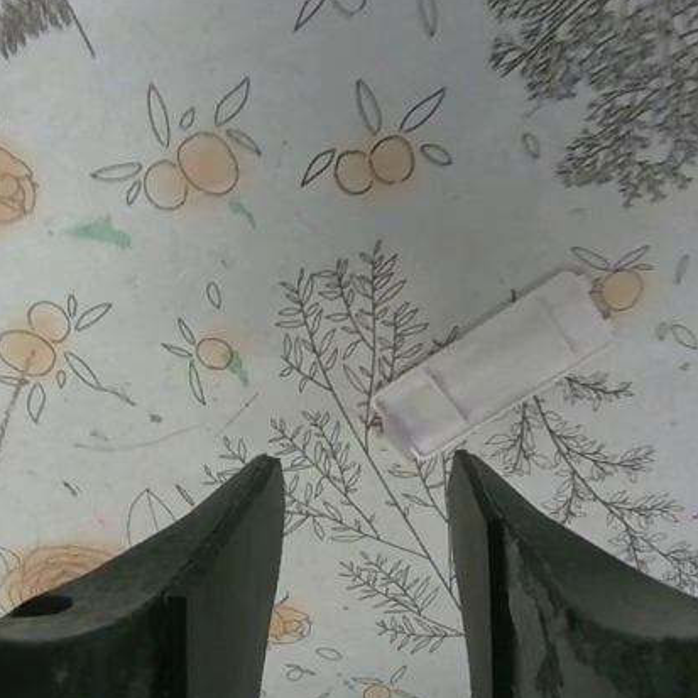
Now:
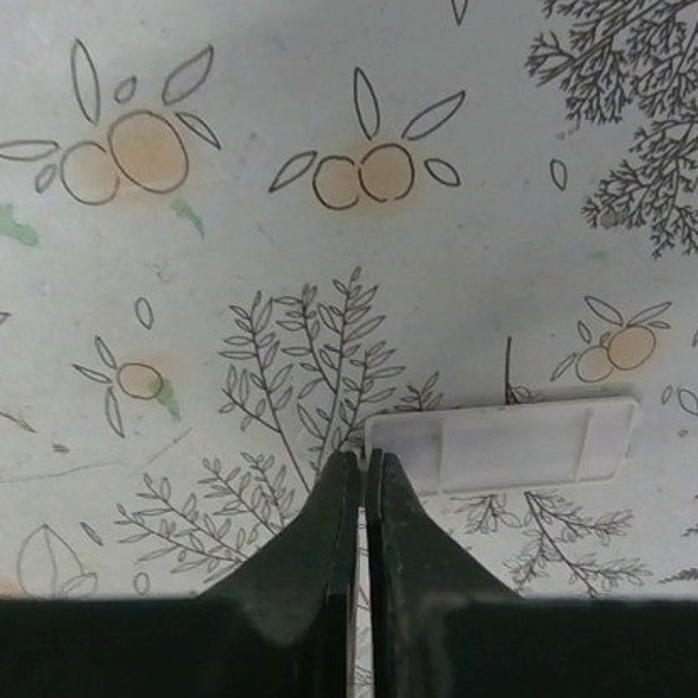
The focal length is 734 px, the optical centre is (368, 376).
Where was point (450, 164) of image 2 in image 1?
[442, 147]
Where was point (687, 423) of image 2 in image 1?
[686, 357]
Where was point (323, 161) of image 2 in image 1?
[341, 156]
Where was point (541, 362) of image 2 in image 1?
[544, 310]
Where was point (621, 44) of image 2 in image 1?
[563, 35]
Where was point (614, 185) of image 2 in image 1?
[579, 149]
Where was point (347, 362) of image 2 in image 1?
[379, 323]
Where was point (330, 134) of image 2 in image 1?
[343, 134]
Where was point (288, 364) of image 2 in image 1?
[331, 329]
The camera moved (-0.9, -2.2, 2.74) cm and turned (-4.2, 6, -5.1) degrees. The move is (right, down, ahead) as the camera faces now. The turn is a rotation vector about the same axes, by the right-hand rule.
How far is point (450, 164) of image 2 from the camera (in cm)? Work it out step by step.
Same point in image 1: (442, 147)
Lens distortion: small
Without the rotation = (442, 147) rotated by (4.2, -6, 5.1) degrees = (389, 93)
Shift in y = 93 − 164 = -71 px
Pixels from centre = 93 − 376 = -283 px
Depth = (focal length × move down − pixels from centre × move ahead) ÷ shift = (734 × (-2.2) − (-283) × 2.74) ÷ (-71) = (-1614.8 − (-775.42)) ÷ (-71) = -839.38 ÷ (-71) = 11.8 cm
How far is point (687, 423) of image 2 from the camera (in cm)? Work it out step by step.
Same point in image 1: (686, 357)
Lens distortion: small
Without the rotation = (686, 357) rotated by (4.2, -6, 5.1) degrees = (602, 329)
Shift in y = 329 − 423 = -94 px
Pixels from centre = 329 − 376 = -47 px
Depth = (focal length × move down − pixels from centre × move ahead) ÷ shift = (734 × (-2.2) − (-47) × 2.74) ÷ (-94) = (-1614.8 − (-128.78)) ÷ (-94) = -1486.02 ÷ (-94) = 15.8 cm
